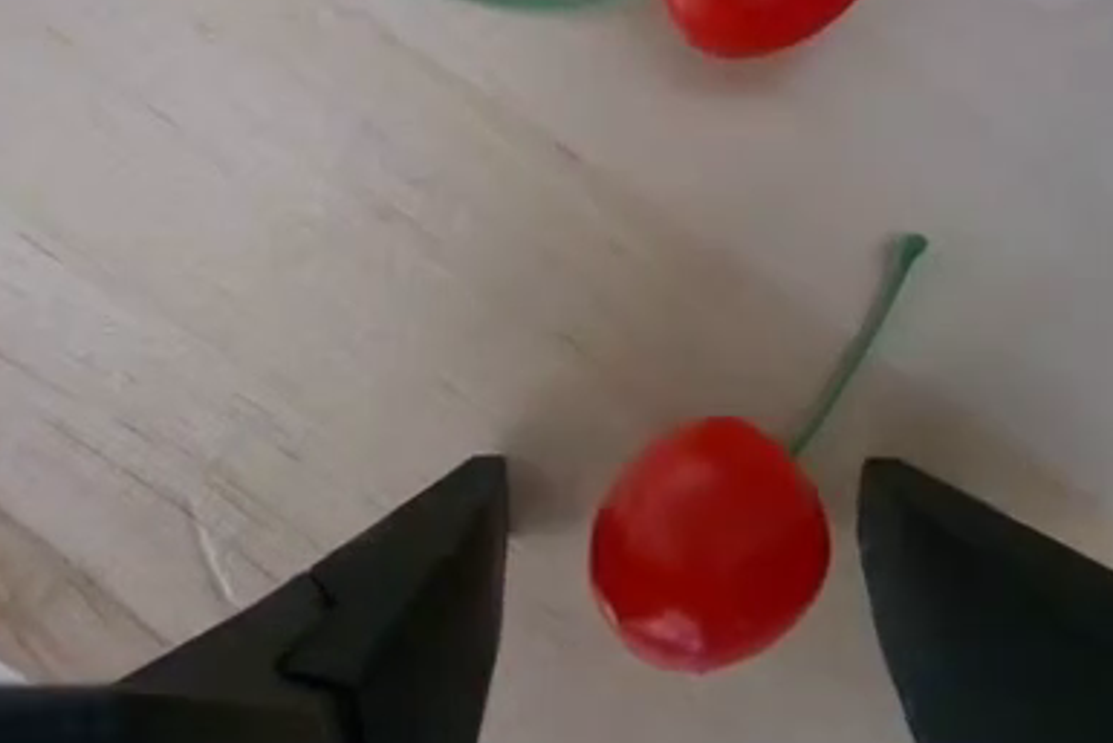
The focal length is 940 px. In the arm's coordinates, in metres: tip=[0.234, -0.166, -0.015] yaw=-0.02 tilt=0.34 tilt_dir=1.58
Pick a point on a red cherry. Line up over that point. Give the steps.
Red cherry: pixel (709, 536)
Spot straight below the gripper: (704, 508)
Error right in the image ≈ -0.001 m
Error up in the image ≈ 0.001 m
Image right, in the arm's axes = (cos(yaw), sin(yaw)) = (cos(-0.02), sin(-0.02)) = (1.000, -0.020)
Image up, in the arm's axes = (-sin(yaw), cos(yaw)) = (0.020, 1.000)
Move = error right × image right + error up × image up = -0.001 × (1.000, -0.020) + 0.001 × (0.020, 1.000) = (-0.001, 0.001) m
Goal = tip + move = (0.234, -0.166) + (-0.001, 0.001) = (0.233, -0.165) m
Length of the move = √((-0.001)² + 0.001²) = 0.001 m
Lined up already (within 0.02 m)? 0.001 < 0.02, so yes
